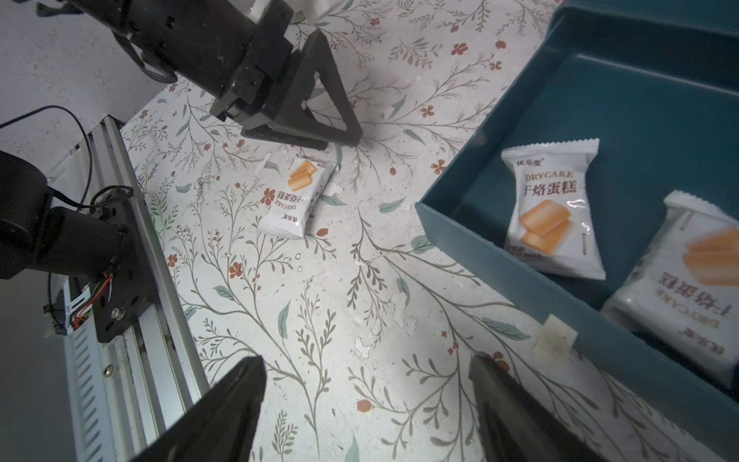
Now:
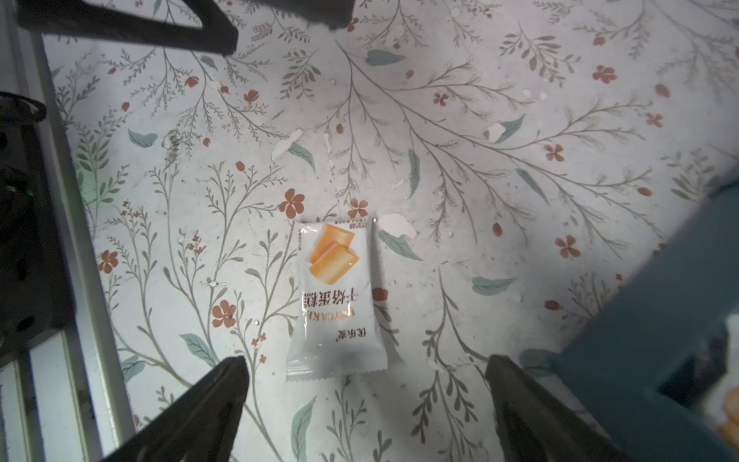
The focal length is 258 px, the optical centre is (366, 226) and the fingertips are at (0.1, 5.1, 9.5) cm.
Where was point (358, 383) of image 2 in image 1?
[314, 285]
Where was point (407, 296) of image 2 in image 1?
[339, 228]
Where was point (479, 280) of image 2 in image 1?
[382, 205]
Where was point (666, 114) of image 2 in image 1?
[504, 59]
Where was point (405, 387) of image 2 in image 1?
[341, 281]
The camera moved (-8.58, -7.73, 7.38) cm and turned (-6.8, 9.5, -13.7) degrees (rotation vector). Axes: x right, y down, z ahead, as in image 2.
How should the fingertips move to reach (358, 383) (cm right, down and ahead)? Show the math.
Same point in image 1: (314, 285)
Lens distortion: small
With the camera's turn undone = (314, 285) rotated by (6.8, -9.5, 13.7) degrees = (260, 236)
Disparity in y = 236 − 383 = -147 px
Pixels from centre = 236 − 226 = 10 px
Depth = (focal length × move down − pixels from centre × move ahead) / disparity = (258 × (-7.73) − 10 × 7.38) / (-147) = (-1994.34 − 73.8) / (-147) = -2068.14 / (-147) = 14.1 cm
Right of the camera ≈ -0.4 cm
Down from the camera ≈ 8.0 cm
From the fingertips = (right, down, depth) − fingertips = (-0.4, 8.0, 14.1) − (0.1, 5.1, 9.5) = (-0.5, 2.9, 4.6) cm
Between the fingers? no
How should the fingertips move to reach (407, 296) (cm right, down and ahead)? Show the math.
Same point in image 1: (339, 228)
Lens distortion: small
With the camera's turn undone = (339, 228) rotated by (6.8, -9.5, 13.7) degrees = (299, 185)
Disparity in y = 185 − 296 = -111 px
Pixels from centre = 185 − 226 = -41 px
Depth = (focal length × move down − pixels from centre × move ahead) / disparity = (258 × (-7.73) − (-41) × 7.38) / (-111) = (-1994.34 − (-302.58)) / (-111) = -1691.76 / (-111) = 15.2 cm
Right of the camera ≈ 2.4 cm
Down from the camera ≈ 3.8 cm
From the fingertips = (right, down, depth) − fingertips = (2.4, 3.8, 15.2) − (0.1, 5.1, 9.5) = (2.3, -1.3, 5.7) cm
Between the fingers? no
